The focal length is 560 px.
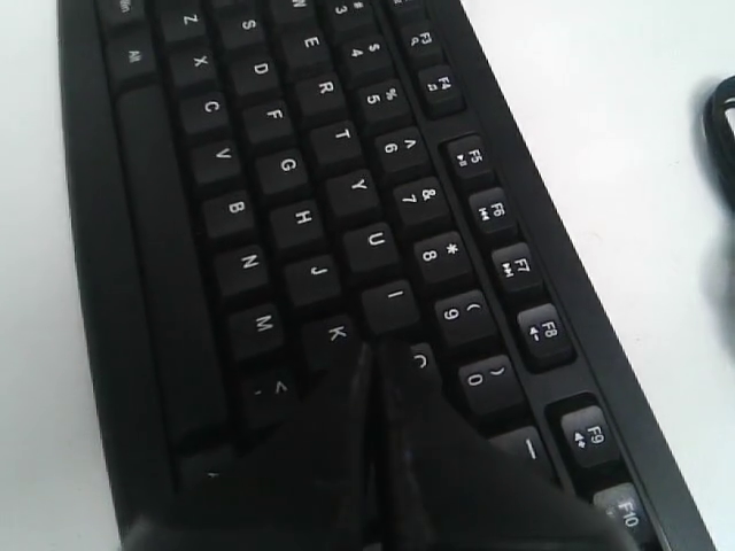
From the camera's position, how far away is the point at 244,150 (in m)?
0.18

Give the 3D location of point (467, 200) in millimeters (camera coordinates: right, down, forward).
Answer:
(30, -16, 171)

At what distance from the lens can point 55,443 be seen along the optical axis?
167 millimetres

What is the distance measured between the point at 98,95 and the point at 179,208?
0.182 feet

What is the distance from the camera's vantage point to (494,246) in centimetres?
16.7

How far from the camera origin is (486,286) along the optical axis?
0.16 meters

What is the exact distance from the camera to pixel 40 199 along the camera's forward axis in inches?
7.65

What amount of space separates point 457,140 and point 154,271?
10.1 cm

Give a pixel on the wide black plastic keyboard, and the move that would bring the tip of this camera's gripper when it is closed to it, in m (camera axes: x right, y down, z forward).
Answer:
[281,172], offset (-0.028, -0.059, 0.058)

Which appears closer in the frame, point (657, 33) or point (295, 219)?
point (295, 219)

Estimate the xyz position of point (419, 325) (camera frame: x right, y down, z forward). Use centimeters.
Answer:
(1.5, 2.0, 15.8)

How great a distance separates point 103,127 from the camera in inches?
7.47

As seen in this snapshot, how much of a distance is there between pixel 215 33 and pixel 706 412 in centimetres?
20.1

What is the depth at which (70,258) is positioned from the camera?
18.6 cm

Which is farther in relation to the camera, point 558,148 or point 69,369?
point 558,148

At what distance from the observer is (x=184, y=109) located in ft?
0.61

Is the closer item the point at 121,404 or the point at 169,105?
the point at 121,404

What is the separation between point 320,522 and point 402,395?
39 millimetres
